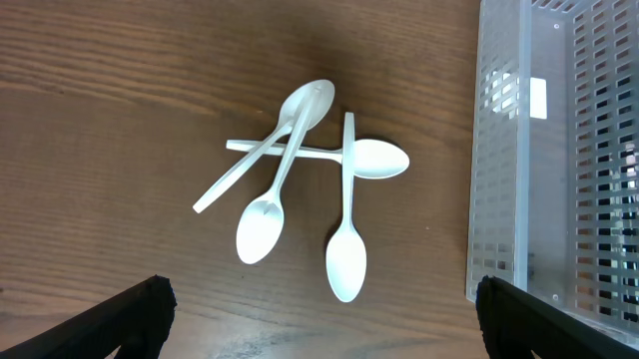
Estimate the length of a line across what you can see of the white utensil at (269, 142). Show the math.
Physical size: about 16.9 cm
Opposite edges: (200, 212), (331, 81)
Apparent size = sqrt((331 - 200)^2 + (212 - 81)^2) = 185 px
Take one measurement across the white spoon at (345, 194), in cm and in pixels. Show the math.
Physical size: about 16.7 cm
Opposite edges: (345, 115), (345, 301)
Apparent size = 301 - 115 = 186 px
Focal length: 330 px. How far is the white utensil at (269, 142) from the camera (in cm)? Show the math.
Distance from the camera = focal length * physical size / apparent size = 330 * 16.9 / 185 = 30.1 cm
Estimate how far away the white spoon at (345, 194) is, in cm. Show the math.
Distance from the camera = focal length * physical size / apparent size = 330 * 16.7 / 186 = 29.6 cm
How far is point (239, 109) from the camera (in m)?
0.307
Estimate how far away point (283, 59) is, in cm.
31.9
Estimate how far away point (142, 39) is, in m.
0.308
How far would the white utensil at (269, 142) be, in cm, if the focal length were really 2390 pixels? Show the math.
Distance from the camera = focal length * physical size / apparent size = 2390 * 16.9 / 185 = 218.3 cm
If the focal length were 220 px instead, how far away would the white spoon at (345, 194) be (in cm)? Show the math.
Distance from the camera = focal length * physical size / apparent size = 220 * 16.7 / 186 = 19.8 cm
